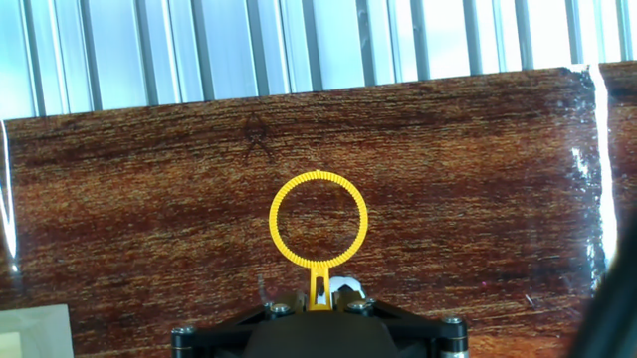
Taking 20 inches as the threshold, is the spot at [15, 147] beyond it from the camera? Return JSON.
=> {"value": false}
Depth of the spot at [137, 293] from the viewer? Give it in inches. No need to be exact. Return JSON.
=> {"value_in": 13}
Where along the depth axis is the spot at [360, 194], counting from the camera? Give it in inches. No need to be exact. Return JSON.
=> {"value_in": 13}
Is the gap between the camera and the spot at [235, 187] smaller than 20 inches? Return JSON.
=> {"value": true}
what depth is the spot at [592, 327] at
Give it in inches. No need to be exact. Return JSON.
=> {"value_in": 14}
Could you estimate how far the spot at [366, 78] is from the camera? Give it in inches. No need to be exact. Return JSON.
=> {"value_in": 13}
If I drew a straight line from the spot at [15, 147] to the spot at [150, 343], how long would it be? Give it in inches. No need to be exact. Return JSON.
=> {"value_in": 7}
